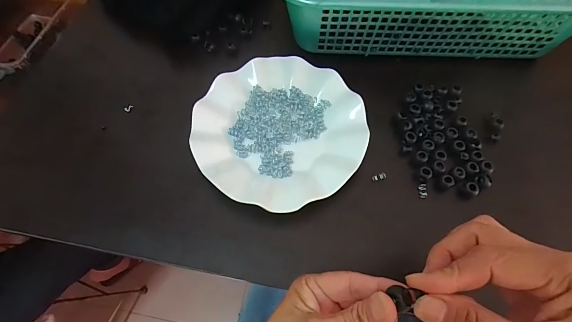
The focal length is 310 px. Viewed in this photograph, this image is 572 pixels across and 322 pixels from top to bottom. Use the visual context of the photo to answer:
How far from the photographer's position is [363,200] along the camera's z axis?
32.6 centimetres

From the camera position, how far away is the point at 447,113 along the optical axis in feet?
1.156

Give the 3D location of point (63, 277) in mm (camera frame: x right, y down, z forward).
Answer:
(-444, 232, 614)

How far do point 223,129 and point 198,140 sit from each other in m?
0.031

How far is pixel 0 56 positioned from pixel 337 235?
860mm

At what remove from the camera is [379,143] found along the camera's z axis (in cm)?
35.0

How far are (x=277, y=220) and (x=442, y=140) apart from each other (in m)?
0.197

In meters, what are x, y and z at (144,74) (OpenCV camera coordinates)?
(-0.186, -0.114, 0.407)

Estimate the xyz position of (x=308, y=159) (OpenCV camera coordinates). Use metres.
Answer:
(0.024, -0.001, 0.330)

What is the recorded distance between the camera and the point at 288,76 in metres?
0.371

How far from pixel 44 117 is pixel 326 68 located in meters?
0.319

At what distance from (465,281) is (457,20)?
0.934ft

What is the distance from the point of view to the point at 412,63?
0.398m

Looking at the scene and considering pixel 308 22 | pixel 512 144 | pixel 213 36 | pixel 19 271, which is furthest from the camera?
pixel 19 271

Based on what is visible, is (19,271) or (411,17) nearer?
(411,17)

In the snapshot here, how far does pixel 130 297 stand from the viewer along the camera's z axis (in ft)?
2.997

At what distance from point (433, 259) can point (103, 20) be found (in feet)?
1.639

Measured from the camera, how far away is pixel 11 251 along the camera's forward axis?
60.3cm

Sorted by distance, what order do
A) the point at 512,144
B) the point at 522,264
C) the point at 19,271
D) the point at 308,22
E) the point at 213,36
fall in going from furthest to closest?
the point at 19,271, the point at 512,144, the point at 213,36, the point at 308,22, the point at 522,264

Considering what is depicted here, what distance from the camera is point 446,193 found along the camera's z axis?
323mm

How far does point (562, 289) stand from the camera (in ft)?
0.511

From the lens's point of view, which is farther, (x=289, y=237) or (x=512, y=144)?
(x=512, y=144)

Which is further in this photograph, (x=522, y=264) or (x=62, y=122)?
(x=62, y=122)
